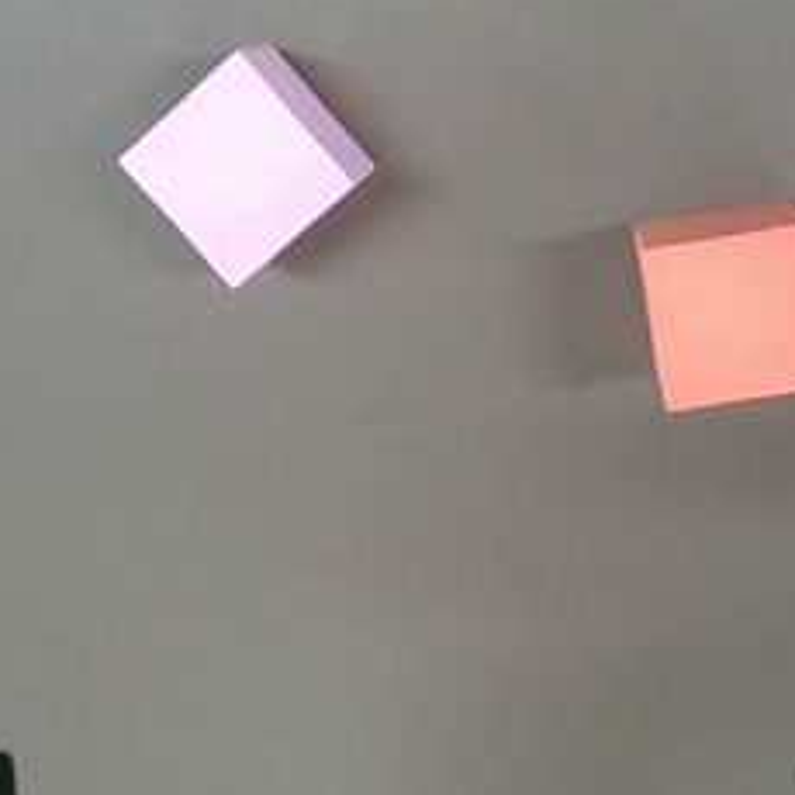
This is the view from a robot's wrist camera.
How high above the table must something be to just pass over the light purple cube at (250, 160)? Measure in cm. 5.9 cm
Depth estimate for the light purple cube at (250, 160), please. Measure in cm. 47.2 cm
